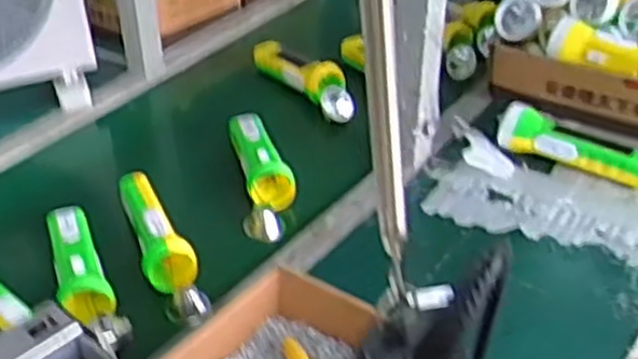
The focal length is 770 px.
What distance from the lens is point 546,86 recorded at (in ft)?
3.210

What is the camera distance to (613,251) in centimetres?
79.7

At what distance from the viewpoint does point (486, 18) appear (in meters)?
1.141

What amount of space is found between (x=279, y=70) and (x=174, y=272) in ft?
1.368

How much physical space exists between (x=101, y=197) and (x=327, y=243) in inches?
18.43

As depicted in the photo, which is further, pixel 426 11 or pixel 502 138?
pixel 502 138

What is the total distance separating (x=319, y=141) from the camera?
1.001 m

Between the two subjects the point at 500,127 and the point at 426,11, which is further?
the point at 500,127

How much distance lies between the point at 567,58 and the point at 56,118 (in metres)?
0.655

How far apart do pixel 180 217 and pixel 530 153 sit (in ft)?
1.784

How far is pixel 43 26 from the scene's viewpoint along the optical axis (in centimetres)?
102.8

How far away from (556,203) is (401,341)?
2.054 feet

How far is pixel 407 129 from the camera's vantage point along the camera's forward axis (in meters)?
0.907

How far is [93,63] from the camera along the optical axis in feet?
3.528

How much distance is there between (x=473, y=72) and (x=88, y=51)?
52.6 centimetres

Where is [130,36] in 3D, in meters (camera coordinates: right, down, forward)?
(-0.269, -0.202, 1.105)

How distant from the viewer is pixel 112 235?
44.87 inches

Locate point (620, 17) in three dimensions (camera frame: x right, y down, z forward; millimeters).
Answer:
(336, -179, 941)

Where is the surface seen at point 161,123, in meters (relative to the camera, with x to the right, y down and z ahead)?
(-0.245, -0.085, 1.188)

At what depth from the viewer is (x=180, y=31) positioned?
1166 mm
